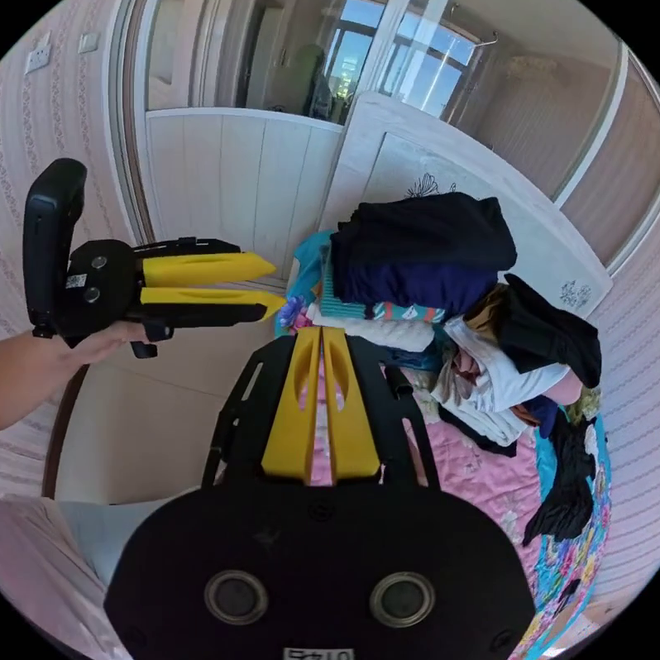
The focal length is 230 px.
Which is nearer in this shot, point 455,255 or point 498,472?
point 455,255

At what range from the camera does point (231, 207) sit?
0.882 metres

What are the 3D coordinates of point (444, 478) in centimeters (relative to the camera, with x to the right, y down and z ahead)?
(28.2, 36.0, 45.7)

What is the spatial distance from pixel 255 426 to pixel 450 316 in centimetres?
49.7

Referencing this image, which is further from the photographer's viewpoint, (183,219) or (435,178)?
(183,219)

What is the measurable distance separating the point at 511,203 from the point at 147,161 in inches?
59.41

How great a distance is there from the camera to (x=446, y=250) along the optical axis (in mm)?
362

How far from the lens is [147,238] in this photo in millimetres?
969

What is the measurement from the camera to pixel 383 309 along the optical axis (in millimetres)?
484

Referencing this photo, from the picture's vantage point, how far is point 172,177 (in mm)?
728

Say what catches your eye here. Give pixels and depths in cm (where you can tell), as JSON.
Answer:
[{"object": "black folded garment", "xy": [420, 233], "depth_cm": 38.8}, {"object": "black cloth", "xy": [569, 478]}]

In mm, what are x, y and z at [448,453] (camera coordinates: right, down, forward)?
(305, 315, 499)

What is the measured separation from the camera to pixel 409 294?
1.341 ft

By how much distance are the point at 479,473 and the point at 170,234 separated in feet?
5.280

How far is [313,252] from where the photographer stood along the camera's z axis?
2.627 feet

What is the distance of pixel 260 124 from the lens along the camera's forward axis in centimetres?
59.7

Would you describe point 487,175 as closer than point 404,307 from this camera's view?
No

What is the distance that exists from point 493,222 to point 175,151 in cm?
111.3
